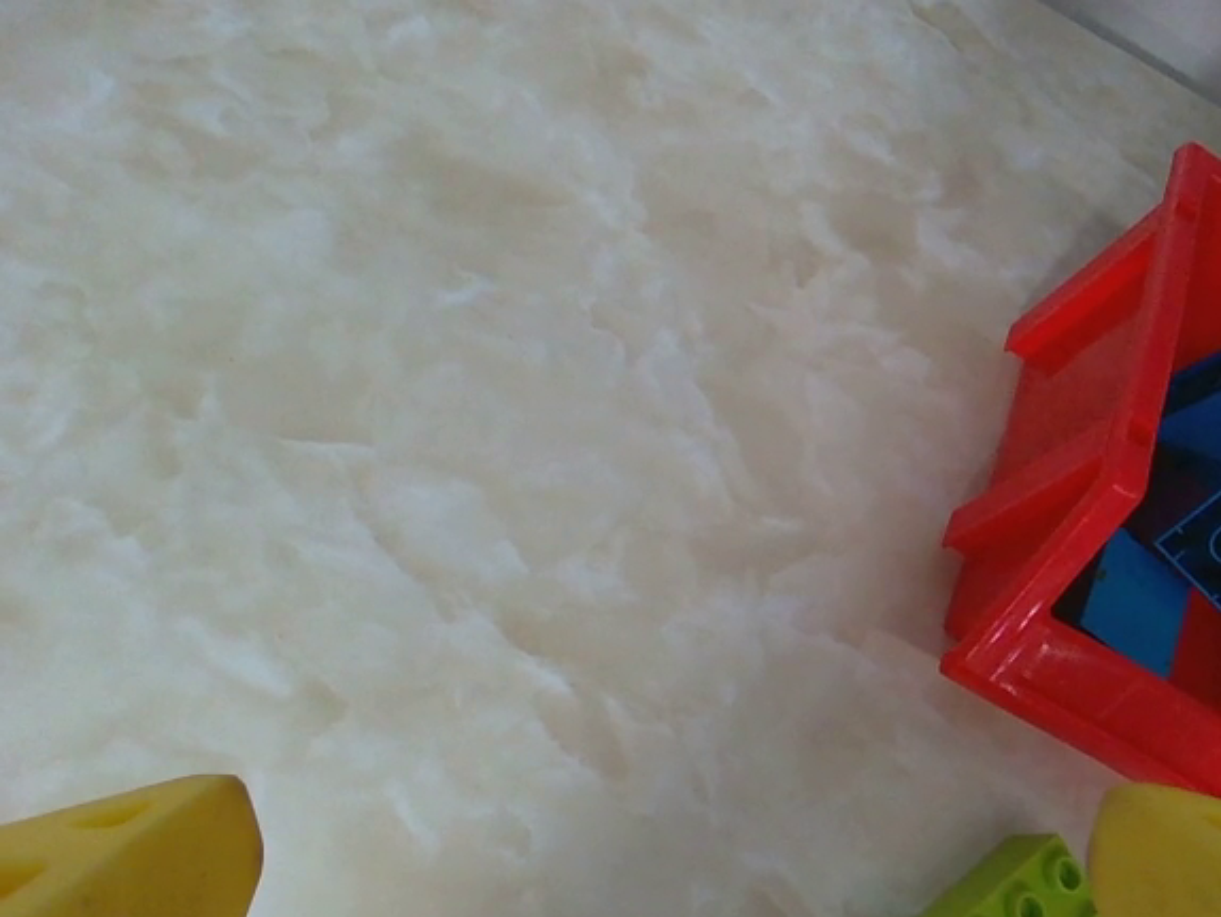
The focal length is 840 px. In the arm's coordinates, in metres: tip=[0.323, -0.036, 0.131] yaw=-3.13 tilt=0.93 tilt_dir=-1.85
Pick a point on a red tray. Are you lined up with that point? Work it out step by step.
Red tray: pixel (1077, 458)
Going straight down, the gripper lands at: (492, 858)
Gap right in the image ≈ 0.129 m
Gap up in the image ≈ 0.095 m
Image right, in the arm's axes = (cos(yaw), sin(yaw)) = (cos(-3.13), sin(-3.13)) = (-1.000, -0.012)
Image up, in the arm's axes = (-sin(yaw), cos(yaw)) = (0.012, -1.000)
Move = gap right × image right + gap up × image up = 0.129 × (-1.000, -0.012) + 0.095 × (0.012, -1.000) = (-0.128, -0.097) m
Goal = tip + move = (0.323, -0.036) + (-0.128, -0.097) = (0.195, -0.133) m
Distance to move = √((-0.128)² + (-0.097)²) = 0.161 m
Lined up (within 0.02 m)? 0.161 ≥ 0.02, so no
